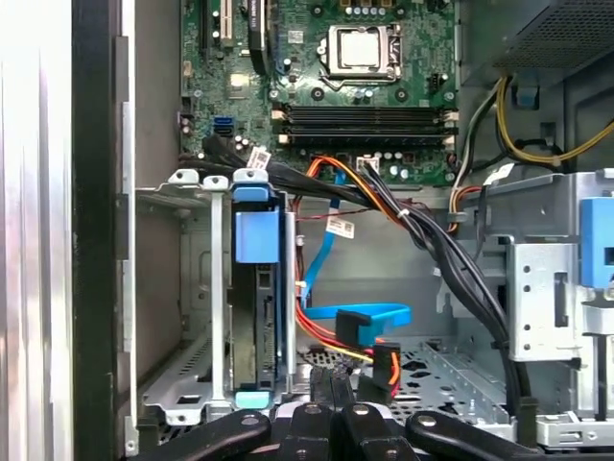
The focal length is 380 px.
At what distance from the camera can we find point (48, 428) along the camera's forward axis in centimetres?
34.7

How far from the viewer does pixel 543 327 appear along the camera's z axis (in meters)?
0.194

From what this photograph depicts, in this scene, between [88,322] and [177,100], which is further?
[177,100]

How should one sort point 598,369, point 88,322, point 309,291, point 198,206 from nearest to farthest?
point 88,322 → point 598,369 → point 309,291 → point 198,206

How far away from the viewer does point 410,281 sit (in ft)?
1.175

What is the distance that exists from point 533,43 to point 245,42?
0.229m

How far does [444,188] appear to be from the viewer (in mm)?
351

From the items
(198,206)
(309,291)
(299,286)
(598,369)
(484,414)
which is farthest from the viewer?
(198,206)

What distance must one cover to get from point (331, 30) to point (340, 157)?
0.114 meters

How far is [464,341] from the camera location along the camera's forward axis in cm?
33.2

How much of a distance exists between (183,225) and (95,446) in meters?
0.201

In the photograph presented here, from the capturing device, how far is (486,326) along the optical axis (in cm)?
23.1

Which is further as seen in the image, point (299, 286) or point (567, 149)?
point (567, 149)

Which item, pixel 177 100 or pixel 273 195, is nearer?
pixel 273 195

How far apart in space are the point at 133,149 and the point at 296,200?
0.423 ft

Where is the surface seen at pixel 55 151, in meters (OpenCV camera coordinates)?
(-0.232, -0.078, 0.348)

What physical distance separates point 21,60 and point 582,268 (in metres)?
0.468

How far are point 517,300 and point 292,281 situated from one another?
4.62 inches

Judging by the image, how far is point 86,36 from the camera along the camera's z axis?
17.5cm

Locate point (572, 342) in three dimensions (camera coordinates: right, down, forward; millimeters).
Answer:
(139, 55, 195)

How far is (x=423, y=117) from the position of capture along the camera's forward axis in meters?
0.333

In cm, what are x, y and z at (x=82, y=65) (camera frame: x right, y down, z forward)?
(-10.4, -7.9, 17.5)

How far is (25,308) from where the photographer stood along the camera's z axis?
13.66 inches
